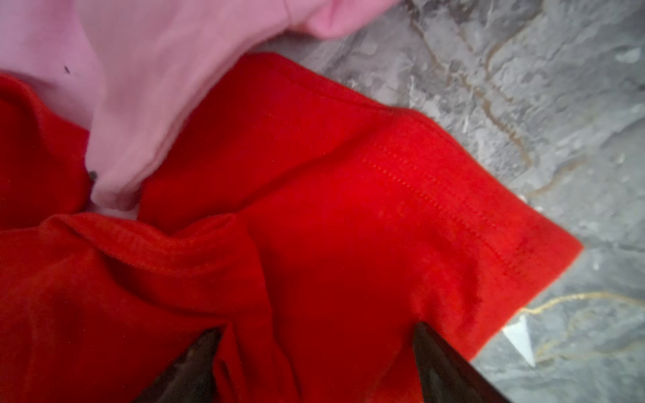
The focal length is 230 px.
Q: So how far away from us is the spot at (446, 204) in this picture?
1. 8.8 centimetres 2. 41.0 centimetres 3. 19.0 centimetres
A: 1.
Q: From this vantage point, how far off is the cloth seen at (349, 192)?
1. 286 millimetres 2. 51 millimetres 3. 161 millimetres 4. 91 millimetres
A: 4.
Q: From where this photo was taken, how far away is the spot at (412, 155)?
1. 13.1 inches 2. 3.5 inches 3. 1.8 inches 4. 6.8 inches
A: 2.
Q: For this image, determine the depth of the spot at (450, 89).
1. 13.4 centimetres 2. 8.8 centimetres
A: 2.
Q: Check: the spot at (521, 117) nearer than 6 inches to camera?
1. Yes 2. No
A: 1.
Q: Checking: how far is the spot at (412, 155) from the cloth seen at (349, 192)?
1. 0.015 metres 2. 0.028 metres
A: 2.
